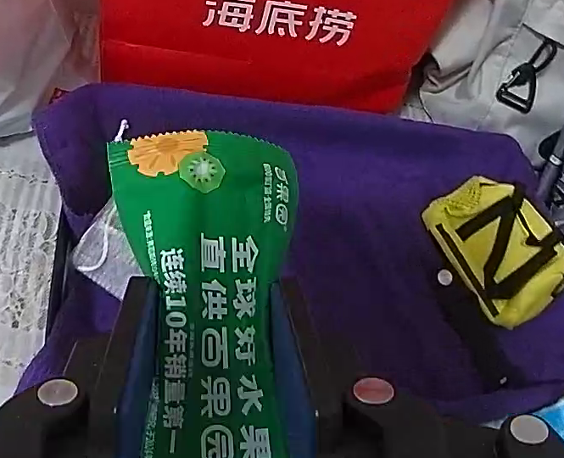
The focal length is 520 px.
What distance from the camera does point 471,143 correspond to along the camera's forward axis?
385 mm

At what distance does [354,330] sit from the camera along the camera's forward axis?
308 millimetres

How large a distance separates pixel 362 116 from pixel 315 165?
0.159 ft

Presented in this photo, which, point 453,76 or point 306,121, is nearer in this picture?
point 306,121

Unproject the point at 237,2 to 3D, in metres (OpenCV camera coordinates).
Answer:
(-0.024, -0.135, 0.291)

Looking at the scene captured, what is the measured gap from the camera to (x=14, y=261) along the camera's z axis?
27.1 centimetres

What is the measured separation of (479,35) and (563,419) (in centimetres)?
27.8

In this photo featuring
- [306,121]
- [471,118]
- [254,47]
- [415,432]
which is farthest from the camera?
[471,118]

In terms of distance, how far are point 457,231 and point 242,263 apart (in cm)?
26.1

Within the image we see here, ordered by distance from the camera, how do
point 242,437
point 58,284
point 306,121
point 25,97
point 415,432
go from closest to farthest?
1. point 415,432
2. point 242,437
3. point 58,284
4. point 25,97
5. point 306,121

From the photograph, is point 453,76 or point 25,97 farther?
point 453,76

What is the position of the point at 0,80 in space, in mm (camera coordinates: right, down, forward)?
(-163, -84, 263)

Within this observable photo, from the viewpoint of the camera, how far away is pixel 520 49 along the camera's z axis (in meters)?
0.363

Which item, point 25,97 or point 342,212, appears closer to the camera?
point 25,97

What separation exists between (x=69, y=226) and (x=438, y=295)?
9.21 inches

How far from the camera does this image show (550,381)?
0.967ft

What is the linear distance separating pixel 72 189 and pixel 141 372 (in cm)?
19.8

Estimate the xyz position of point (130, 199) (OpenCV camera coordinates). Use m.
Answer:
(-0.039, -0.007, 0.129)

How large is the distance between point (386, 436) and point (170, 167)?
8.8 cm

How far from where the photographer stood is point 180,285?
0.121 meters

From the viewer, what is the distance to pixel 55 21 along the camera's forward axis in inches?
11.49

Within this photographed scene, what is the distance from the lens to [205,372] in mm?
115

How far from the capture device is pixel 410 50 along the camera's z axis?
338 millimetres
